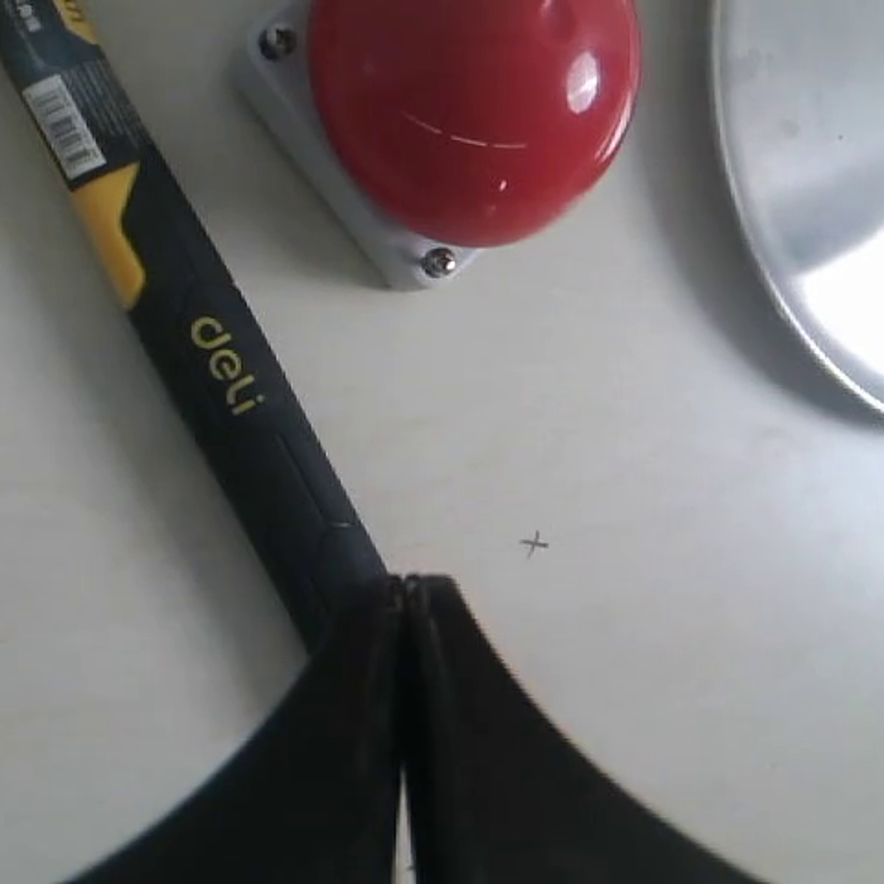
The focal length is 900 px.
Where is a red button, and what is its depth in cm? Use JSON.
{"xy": [474, 111], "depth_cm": 21.2}
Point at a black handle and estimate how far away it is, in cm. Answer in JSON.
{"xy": [209, 360], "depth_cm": 23.3}
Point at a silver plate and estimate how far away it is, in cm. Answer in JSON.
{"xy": [881, 205], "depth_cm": 33.5}
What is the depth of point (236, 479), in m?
0.24
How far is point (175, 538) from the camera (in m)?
0.26
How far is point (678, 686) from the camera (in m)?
0.32
